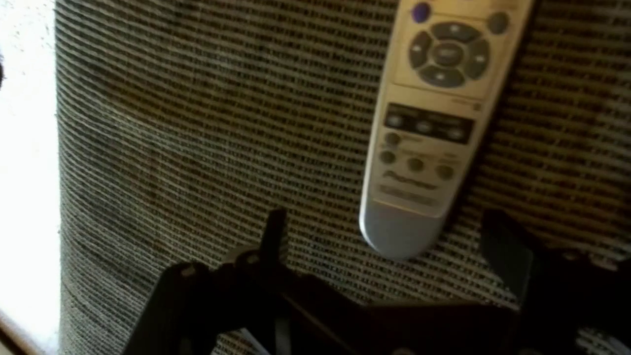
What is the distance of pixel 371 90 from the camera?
0.544ft

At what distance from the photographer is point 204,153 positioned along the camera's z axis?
0.669 feet

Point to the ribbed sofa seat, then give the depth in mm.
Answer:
(197,148), 205 mm

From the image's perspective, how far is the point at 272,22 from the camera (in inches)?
6.68

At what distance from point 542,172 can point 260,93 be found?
0.131m

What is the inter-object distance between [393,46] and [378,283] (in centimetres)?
11.4

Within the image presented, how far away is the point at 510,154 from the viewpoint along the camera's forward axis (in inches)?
5.92

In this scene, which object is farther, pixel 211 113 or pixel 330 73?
pixel 211 113

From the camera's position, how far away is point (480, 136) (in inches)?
5.47

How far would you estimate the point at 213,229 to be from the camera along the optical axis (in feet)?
0.709

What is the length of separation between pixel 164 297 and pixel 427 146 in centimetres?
10.8

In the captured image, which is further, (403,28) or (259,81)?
(259,81)

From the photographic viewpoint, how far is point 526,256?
127mm

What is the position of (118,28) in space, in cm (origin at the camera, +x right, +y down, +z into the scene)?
(-11.2, -8.5, 20.3)

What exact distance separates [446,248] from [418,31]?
96 mm

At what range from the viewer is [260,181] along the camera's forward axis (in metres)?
0.196

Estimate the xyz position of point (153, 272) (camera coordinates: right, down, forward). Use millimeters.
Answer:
(-113, 64, 250)

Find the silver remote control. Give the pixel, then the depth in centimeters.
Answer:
[429, 124], 14.4 centimeters

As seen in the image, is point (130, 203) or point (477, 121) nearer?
point (477, 121)
